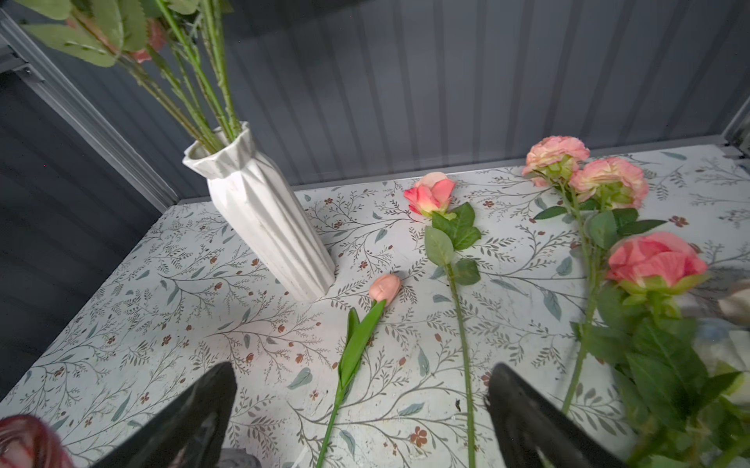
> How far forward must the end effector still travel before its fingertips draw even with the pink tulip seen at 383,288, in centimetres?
~21.3 centimetres
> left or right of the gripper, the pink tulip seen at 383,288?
right
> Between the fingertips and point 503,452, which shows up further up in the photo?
the fingertips
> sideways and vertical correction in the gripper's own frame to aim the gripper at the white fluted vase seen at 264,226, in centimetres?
10.4 centimetres left / 4.3 centimetres down
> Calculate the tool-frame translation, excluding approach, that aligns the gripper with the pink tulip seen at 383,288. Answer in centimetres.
3.2 centimetres right / 13.4 centimetres down
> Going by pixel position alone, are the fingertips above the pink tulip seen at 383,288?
no
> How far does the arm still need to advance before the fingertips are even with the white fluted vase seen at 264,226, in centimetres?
~20.0 centimetres
